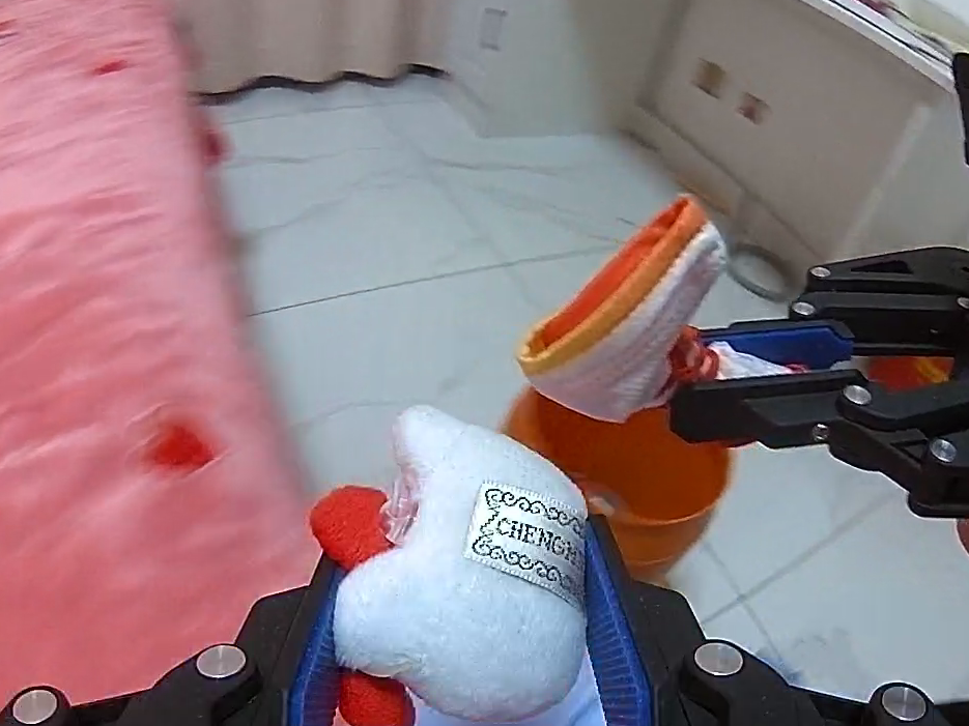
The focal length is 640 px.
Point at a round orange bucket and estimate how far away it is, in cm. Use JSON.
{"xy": [636, 489], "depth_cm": 75.1}
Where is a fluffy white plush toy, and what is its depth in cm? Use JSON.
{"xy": [471, 613], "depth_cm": 9.5}
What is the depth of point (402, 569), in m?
0.098
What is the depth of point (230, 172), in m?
1.394
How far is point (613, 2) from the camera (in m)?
1.447
